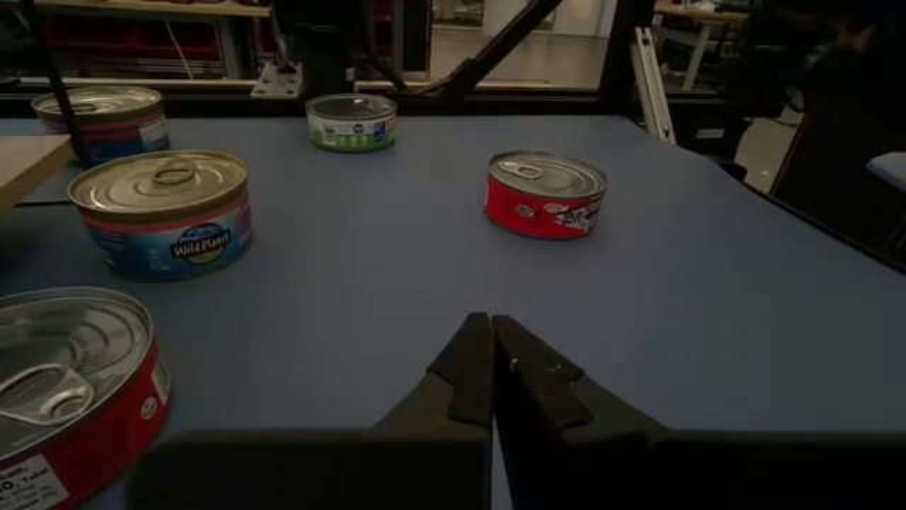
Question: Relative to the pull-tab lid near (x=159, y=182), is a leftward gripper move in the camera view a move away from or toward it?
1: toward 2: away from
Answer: 1: toward

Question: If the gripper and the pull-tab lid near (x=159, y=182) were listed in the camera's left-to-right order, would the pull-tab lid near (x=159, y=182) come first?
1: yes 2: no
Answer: 1: yes

